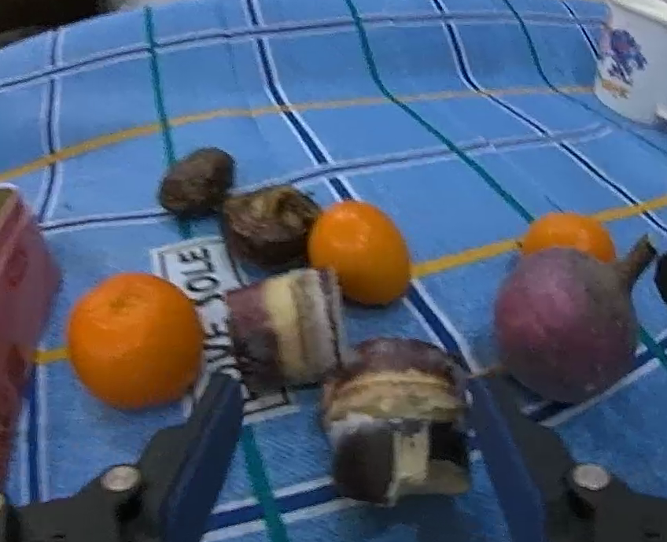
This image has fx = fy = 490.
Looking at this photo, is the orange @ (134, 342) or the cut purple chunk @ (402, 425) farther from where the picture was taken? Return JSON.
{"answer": "orange"}
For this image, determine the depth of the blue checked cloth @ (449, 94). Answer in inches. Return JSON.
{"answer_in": 12.9}
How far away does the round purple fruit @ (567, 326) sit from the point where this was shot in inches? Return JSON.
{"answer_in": 5.0}
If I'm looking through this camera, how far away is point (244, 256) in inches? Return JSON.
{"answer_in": 7.4}
